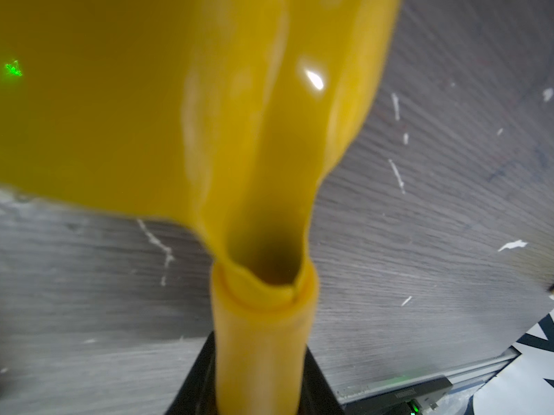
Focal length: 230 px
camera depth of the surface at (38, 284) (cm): 6
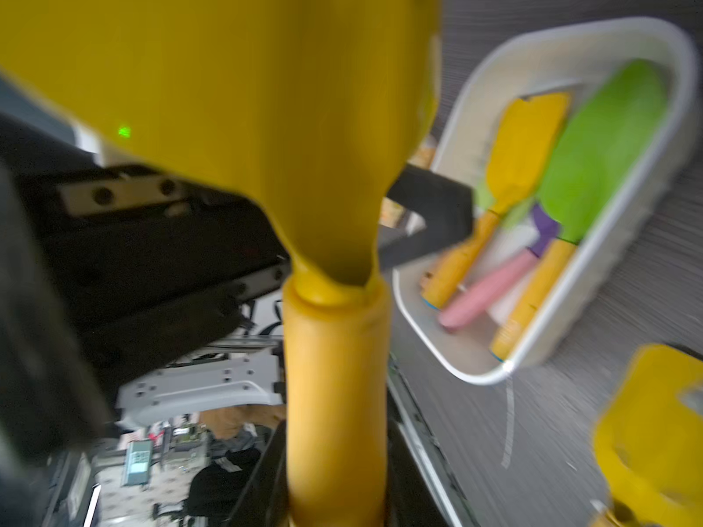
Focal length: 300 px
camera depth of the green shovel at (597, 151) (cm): 21
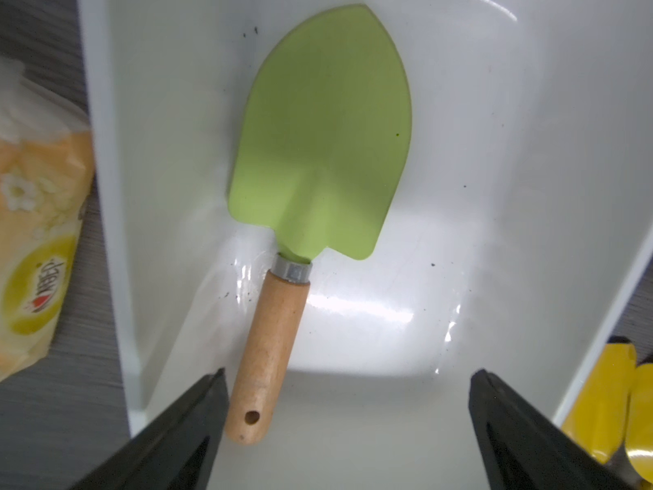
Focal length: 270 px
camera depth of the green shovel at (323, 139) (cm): 12
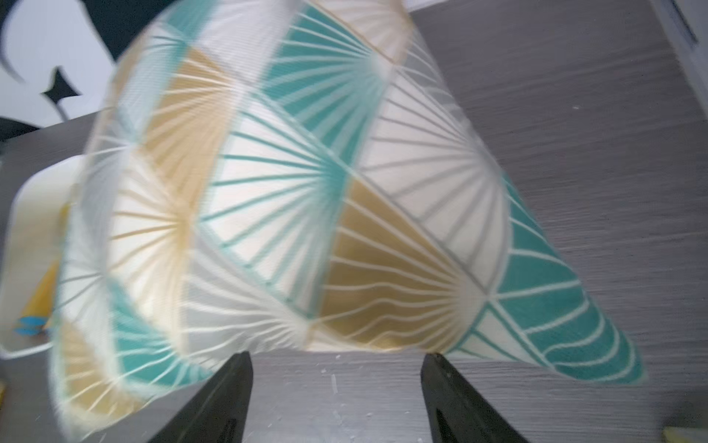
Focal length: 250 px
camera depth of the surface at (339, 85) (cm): 11
